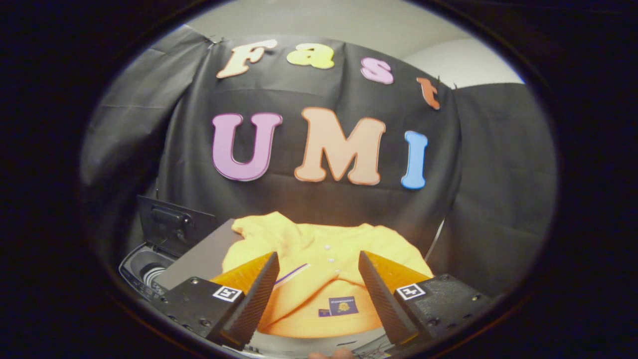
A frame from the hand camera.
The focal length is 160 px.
(1) is the spot at [261, 145] further away than 1m from cam
A. No
B. Yes
Solution: A.
(2) is the spot at [216, 210] further away than 0.2m from cam
A. No
B. Yes
Solution: B.
(3) is the spot at [352, 135] further away than 1m from cam
A. No
B. Yes
Solution: A.
(4) is the spot at [320, 165] further away than 1m from cam
A. Yes
B. No
Solution: B.
(5) is the spot at [217, 125] further away than 0.3m from cam
A. Yes
B. No
Solution: A.
(6) is the spot at [291, 188] further away than 0.27m from cam
A. No
B. Yes
Solution: B.
